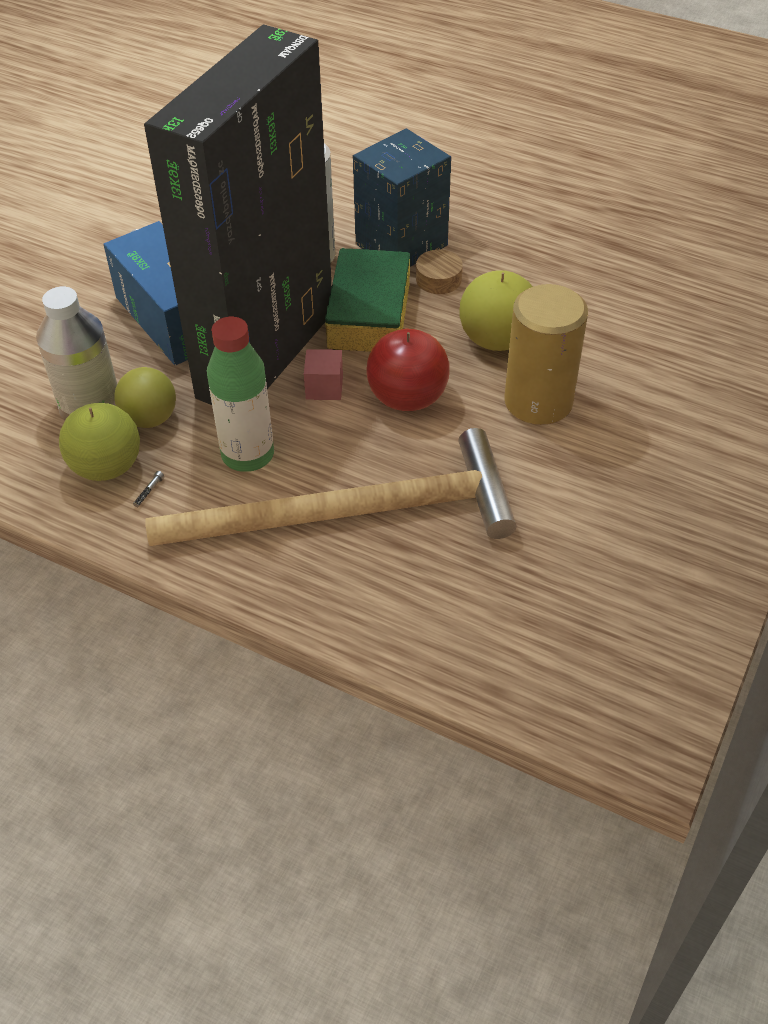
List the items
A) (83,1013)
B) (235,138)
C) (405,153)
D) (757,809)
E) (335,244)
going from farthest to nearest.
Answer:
1. (83,1013)
2. (335,244)
3. (405,153)
4. (235,138)
5. (757,809)

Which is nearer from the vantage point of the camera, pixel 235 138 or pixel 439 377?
pixel 235 138

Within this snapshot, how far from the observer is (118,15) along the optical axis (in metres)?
1.61

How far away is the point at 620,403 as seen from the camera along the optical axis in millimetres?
1130

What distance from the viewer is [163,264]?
1.16m

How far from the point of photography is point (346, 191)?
4.431ft

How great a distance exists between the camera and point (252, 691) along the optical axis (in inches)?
65.20

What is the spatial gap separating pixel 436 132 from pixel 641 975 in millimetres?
1045

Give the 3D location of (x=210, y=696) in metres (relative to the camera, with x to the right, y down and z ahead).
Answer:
(-0.244, 0.260, 1.651)

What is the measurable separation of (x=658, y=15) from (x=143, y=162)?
741 millimetres

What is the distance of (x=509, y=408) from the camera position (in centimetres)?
111.6

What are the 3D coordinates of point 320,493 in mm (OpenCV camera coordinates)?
(-56, -16, 1029)

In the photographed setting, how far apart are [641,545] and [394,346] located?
11.31 inches

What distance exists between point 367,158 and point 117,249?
10.60 inches

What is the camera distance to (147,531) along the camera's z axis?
1.00m

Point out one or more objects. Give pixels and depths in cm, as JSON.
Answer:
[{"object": "bottle", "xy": [74, 353], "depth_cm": 104.5}, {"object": "sponge", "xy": [366, 298], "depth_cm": 117.0}]

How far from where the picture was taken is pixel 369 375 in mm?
1096

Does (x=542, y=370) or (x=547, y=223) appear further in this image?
(x=547, y=223)
